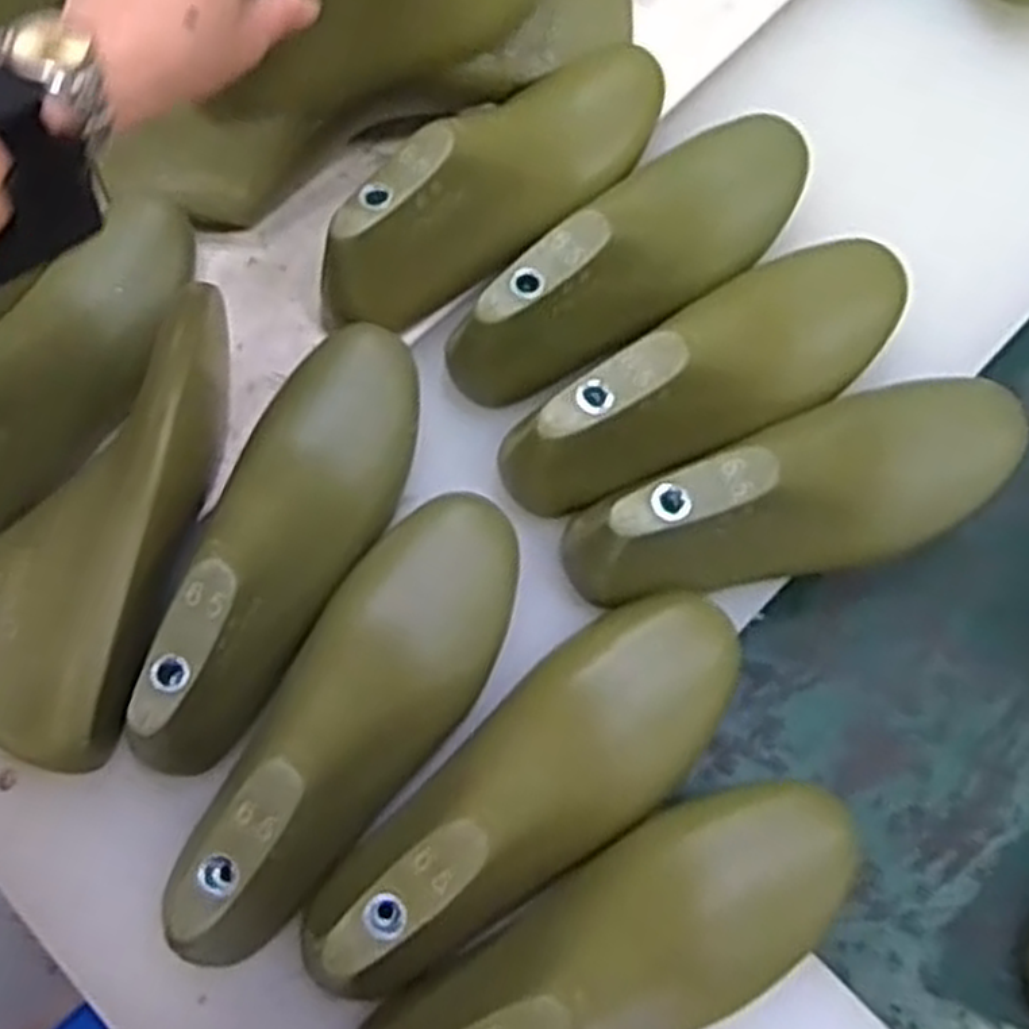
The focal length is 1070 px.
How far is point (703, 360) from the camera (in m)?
0.491
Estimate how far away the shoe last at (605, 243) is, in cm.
54.9
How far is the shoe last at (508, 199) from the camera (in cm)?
56.4
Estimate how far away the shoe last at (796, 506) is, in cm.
49.7
